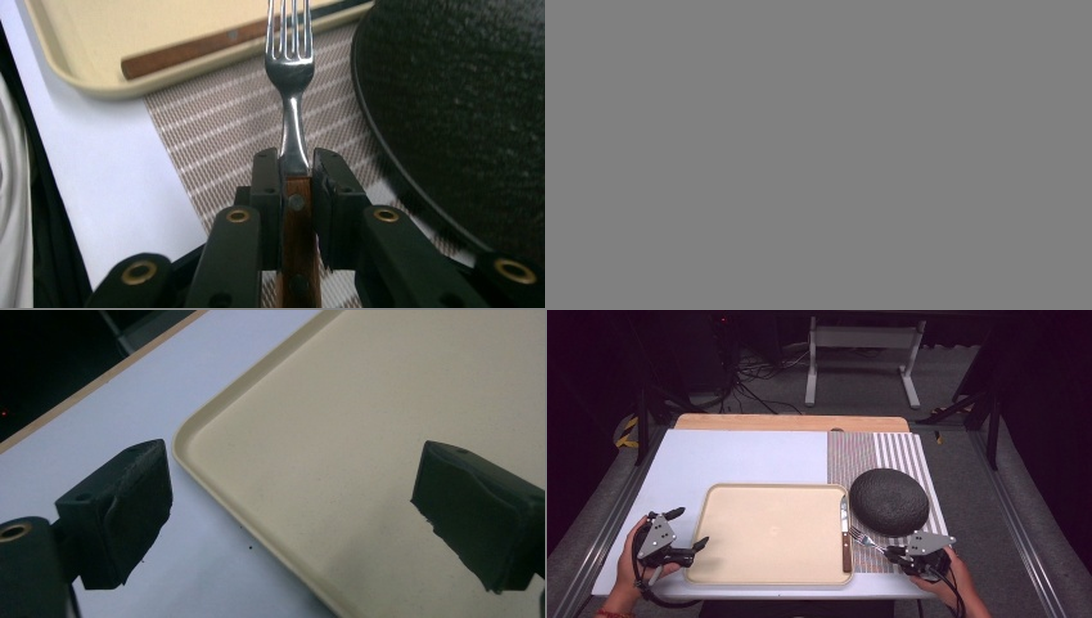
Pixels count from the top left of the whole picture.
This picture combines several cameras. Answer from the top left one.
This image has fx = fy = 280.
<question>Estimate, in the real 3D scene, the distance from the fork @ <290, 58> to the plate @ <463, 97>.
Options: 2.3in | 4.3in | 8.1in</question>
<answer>4.3in</answer>
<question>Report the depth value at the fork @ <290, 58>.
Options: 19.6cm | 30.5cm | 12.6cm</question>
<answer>12.6cm</answer>
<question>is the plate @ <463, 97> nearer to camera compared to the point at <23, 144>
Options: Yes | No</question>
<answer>No</answer>
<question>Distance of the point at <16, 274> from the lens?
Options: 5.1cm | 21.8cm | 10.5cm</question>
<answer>10.5cm</answer>
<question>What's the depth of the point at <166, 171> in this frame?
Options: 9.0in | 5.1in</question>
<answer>5.1in</answer>
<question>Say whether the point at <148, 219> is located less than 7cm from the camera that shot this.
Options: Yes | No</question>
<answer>No</answer>
